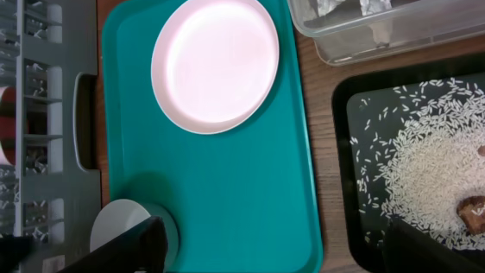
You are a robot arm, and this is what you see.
the white plate at (217, 49) lateral offset from jaws (centimetres)	left 7.6
forward distance from the jaw tips along the tool axis to the white plate at (217, 49) (centimetres)	30.7
vertical error from the gripper's centerline to the white plate at (217, 49), wrist view (centimetres)	up 1.3
